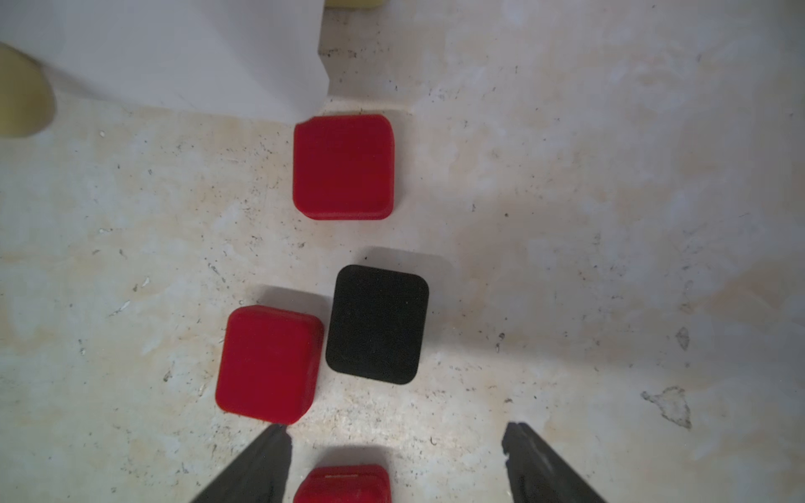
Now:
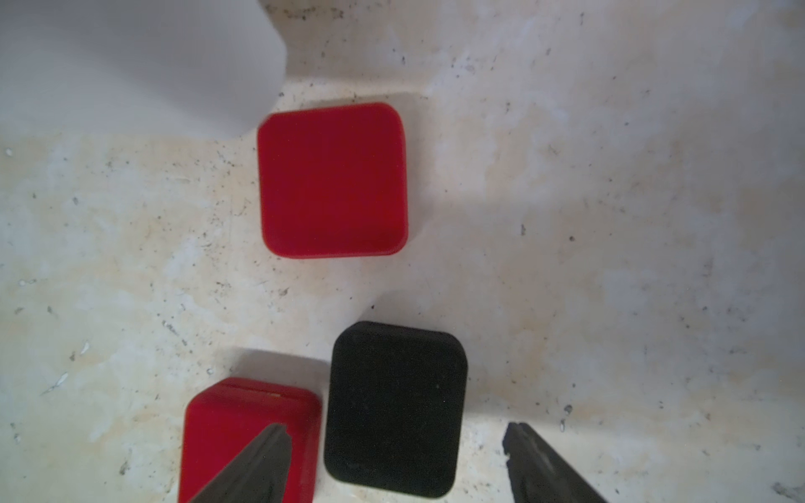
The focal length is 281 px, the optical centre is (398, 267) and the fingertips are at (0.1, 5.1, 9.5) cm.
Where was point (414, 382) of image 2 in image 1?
[391, 300]
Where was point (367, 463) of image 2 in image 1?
[356, 356]
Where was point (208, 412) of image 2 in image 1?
[244, 322]
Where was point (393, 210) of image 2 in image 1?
[383, 185]
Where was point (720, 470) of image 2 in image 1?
[606, 382]
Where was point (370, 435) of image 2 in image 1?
[359, 337]
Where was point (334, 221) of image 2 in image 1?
[343, 191]
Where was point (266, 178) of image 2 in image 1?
[297, 161]
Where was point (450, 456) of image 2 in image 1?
[414, 352]
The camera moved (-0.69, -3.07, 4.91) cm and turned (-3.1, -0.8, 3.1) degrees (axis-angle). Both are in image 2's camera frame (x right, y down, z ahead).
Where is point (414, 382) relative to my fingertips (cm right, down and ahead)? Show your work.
In image 1: (391, 300)
Lens distortion: small
Corrected for the turn = (391, 300) rotated by (3.1, 0.8, -3.1) degrees = (396, 285)
Disparity in y = 285 − 382 = -97 px
Pixels from centre = 285 − 267 = 18 px
Depth = (focal length × move down − pixels from centre × move ahead) ÷ disparity = (281 × (-3.07) − 18 × 4.91) ÷ (-97) = (-862.67 − 88.38) ÷ (-97) = -951.05 ÷ (-97) = 9.8 cm
Right of the camera ≈ 0.6 cm
Down from the camera ≈ 3.7 cm
From the fingertips = (right, down, depth) − fingertips = (0.6, 3.7, 9.8) − (0.1, 5.1, 9.5) = (0.5, -1.4, 0.3) cm
Between the fingers? maybe
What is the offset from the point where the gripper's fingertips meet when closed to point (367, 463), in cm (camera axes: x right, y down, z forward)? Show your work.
In image 1: (356, 356)
Lens distortion: small
Corrected for the turn = (356, 356) rotated by (3.1, 0.8, -3.1) degrees = (365, 341)
Disparity in y = 341 − 463 = -122 px
Pixels from centre = 341 − 267 = 74 px
Depth = (focal length × move down − pixels from centre × move ahead) ÷ disparity = (281 × (-3.07) − 74 × 4.91) ÷ (-122) = (-862.67 − 363.34) ÷ (-122) = -1226.01 ÷ (-122) = 10.0 cm
Right of the camera ≈ -1.1 cm
Down from the camera ≈ 6.5 cm
From the fingertips = (right, down, depth) − fingertips = (-1.1, 6.5, 10.0) − (0.1, 5.1, 9.5) = (-1.2, 1.4, 0.5) cm
Between the fingers? maybe
